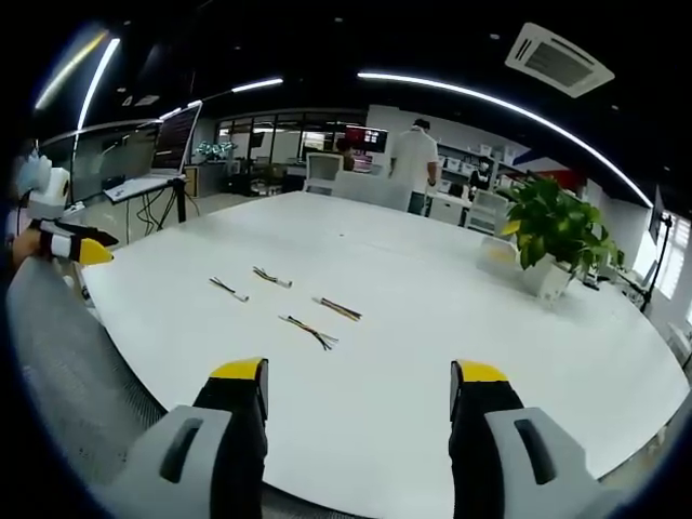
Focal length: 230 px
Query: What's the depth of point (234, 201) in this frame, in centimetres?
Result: Somewhere near 385.6 centimetres.
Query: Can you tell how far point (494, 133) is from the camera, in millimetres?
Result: I'd estimate 4117 millimetres.
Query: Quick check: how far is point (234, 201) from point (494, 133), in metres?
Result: Estimated: 6.068 metres.
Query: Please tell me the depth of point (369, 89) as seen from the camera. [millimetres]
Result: The camera is 4289 millimetres from point (369, 89).
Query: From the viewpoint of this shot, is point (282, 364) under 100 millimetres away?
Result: No
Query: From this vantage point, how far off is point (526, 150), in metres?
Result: 4.041 metres.
